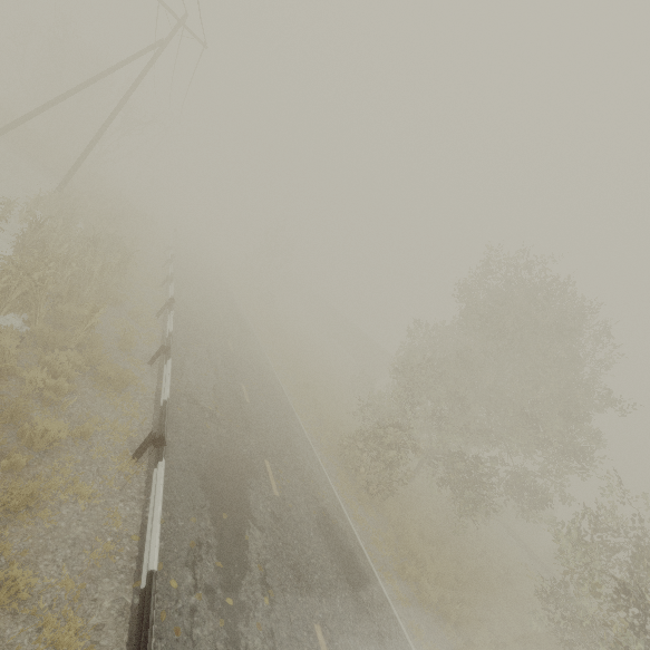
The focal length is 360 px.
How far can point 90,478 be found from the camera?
7.15 m

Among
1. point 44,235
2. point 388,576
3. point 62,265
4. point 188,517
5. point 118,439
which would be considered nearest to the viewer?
point 188,517

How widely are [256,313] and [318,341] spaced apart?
1729cm

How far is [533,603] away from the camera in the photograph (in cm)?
1840

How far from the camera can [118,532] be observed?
6.57 m

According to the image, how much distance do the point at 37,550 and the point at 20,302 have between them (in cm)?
712

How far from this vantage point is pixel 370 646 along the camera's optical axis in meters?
8.07

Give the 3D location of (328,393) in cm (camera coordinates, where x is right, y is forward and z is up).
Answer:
(28, 2702, -519)

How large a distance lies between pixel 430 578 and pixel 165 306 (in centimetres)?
1567

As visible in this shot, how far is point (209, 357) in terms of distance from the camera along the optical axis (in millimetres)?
16365

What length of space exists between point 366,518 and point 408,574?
2.40 m

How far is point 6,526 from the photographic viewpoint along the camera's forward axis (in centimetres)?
546

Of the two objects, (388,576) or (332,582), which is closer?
(332,582)

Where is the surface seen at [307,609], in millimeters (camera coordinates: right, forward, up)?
(-376, 7671, -6115)

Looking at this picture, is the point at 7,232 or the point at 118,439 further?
the point at 7,232

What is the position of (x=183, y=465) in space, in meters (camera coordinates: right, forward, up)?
(-3.54, 9.02, -3.53)

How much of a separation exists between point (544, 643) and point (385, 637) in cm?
1213

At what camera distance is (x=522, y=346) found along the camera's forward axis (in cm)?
1959

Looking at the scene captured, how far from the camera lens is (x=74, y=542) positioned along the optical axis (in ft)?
19.4

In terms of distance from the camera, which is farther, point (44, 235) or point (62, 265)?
point (44, 235)

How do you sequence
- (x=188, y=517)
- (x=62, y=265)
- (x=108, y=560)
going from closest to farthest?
(x=108, y=560)
(x=188, y=517)
(x=62, y=265)

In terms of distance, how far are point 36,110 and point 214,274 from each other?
816 inches
